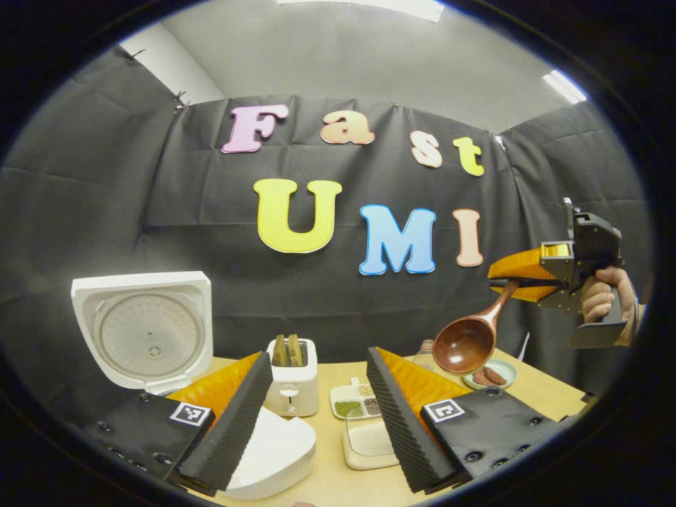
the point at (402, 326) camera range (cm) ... 99
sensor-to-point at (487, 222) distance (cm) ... 105
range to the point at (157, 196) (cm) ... 76
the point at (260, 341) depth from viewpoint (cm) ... 87
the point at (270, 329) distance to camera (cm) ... 88
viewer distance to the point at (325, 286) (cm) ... 93
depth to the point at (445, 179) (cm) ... 101
